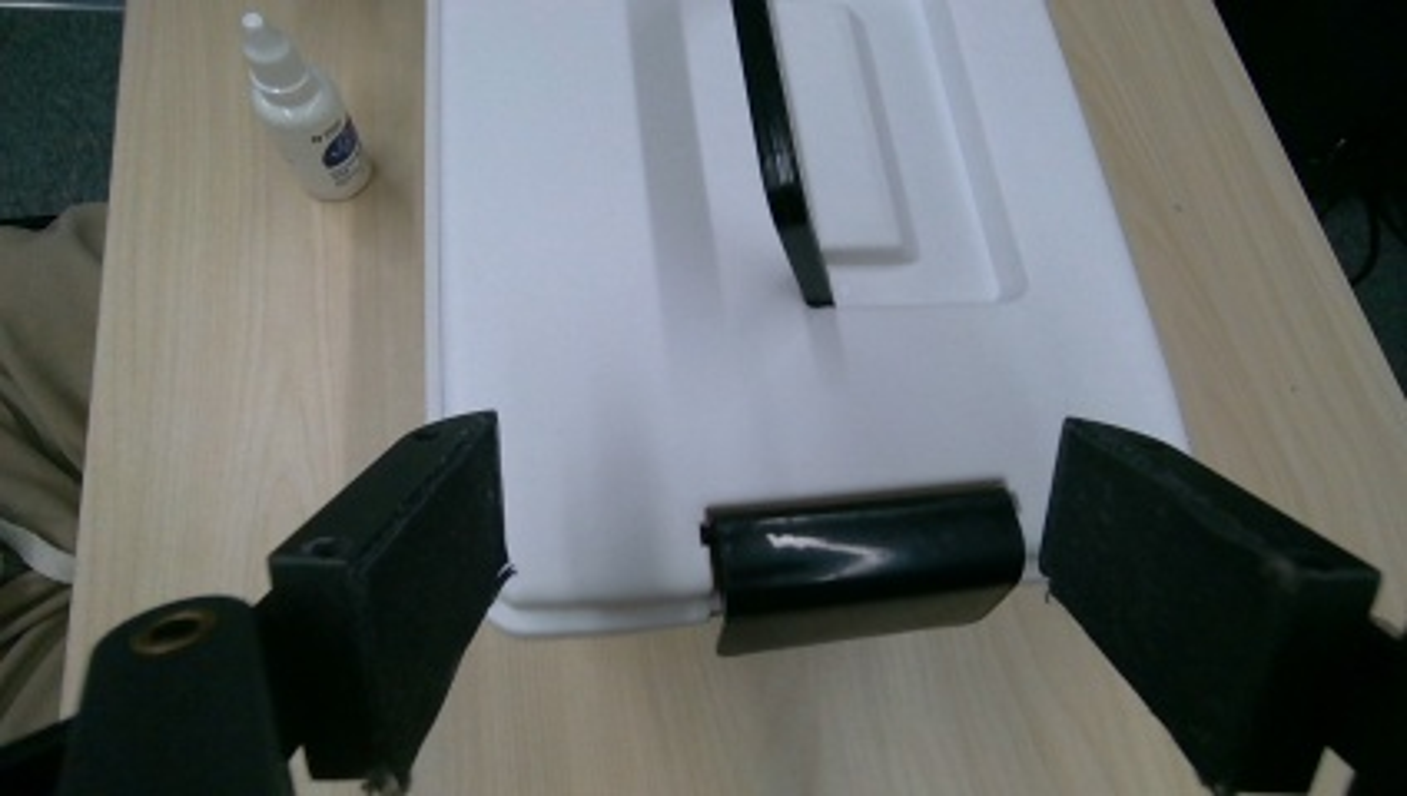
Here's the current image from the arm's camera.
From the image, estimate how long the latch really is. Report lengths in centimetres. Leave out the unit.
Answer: 6.7
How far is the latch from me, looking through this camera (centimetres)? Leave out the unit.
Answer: 14.9
